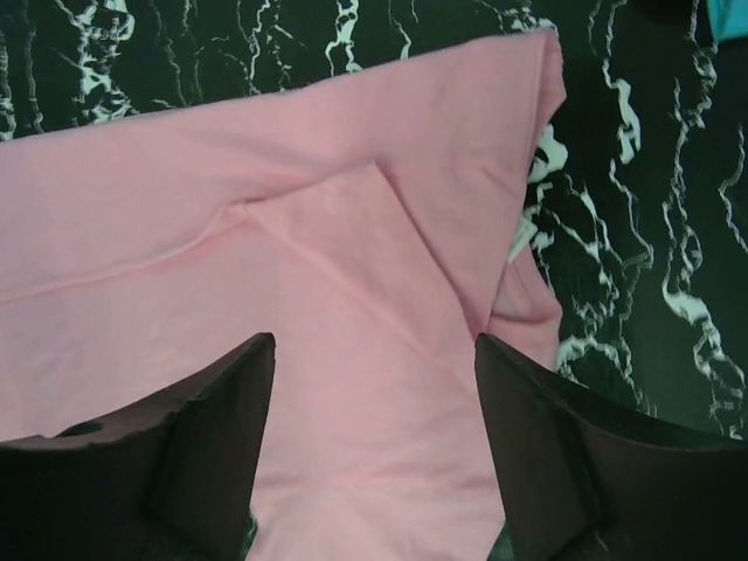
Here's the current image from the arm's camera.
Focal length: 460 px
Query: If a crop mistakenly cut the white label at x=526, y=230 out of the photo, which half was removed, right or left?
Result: right
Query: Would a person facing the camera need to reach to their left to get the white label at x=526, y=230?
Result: yes
